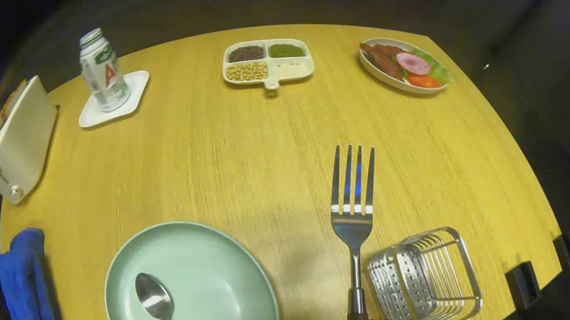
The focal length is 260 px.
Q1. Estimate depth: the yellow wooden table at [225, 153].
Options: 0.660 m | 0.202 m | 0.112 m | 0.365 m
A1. 0.365 m

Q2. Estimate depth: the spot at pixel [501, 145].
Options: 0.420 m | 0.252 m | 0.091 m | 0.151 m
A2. 0.420 m

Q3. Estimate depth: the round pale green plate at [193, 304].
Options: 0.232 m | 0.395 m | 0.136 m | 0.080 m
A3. 0.232 m

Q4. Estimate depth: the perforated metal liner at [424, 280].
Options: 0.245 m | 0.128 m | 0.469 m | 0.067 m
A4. 0.245 m

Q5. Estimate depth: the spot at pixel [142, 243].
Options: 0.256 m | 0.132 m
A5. 0.256 m

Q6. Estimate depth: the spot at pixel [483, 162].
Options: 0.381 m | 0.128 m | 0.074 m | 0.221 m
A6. 0.381 m

